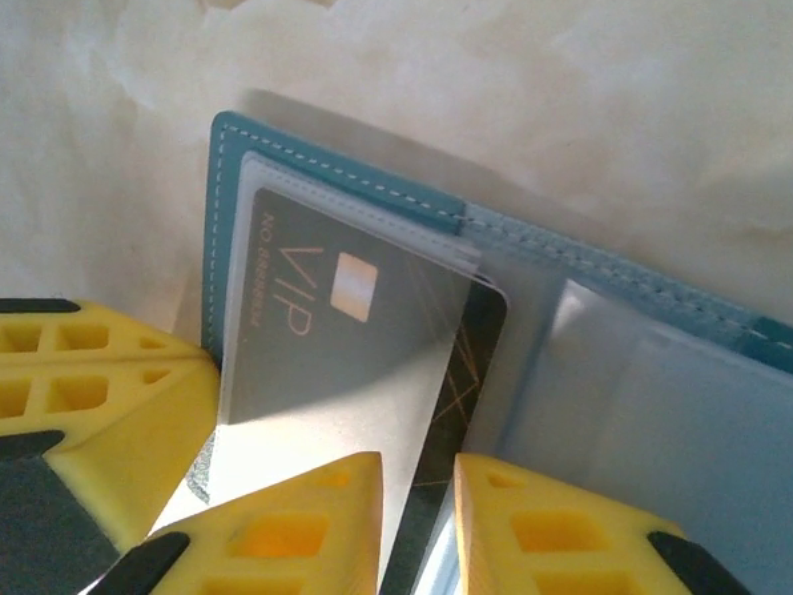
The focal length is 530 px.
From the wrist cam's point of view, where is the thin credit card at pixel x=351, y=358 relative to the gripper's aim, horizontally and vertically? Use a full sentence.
The alignment correction needed for the thin credit card at pixel x=351, y=358 in the gripper's own frame is 13 millimetres to the left and 17 millimetres up.
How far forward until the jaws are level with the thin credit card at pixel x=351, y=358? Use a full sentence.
Depth-wise, along the approach, the thin credit card at pixel x=351, y=358 lies in front of the fingers by 13 millimetres.
